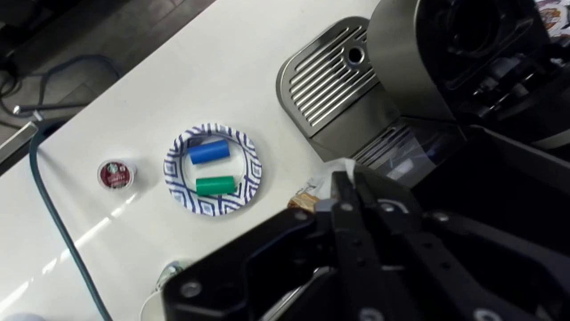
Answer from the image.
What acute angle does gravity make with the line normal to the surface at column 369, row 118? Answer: 12 deg
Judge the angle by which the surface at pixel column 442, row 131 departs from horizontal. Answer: 89 deg
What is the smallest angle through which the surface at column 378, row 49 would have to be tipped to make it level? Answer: 90 deg
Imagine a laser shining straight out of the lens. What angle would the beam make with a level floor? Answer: 74 deg
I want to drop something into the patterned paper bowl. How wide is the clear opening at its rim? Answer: 5.3 inches
